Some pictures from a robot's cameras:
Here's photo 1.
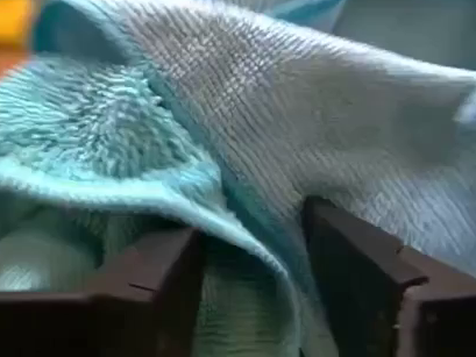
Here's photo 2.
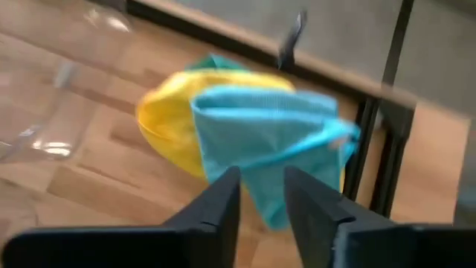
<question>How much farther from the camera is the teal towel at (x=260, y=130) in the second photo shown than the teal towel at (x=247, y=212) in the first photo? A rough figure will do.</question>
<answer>8 inches</answer>
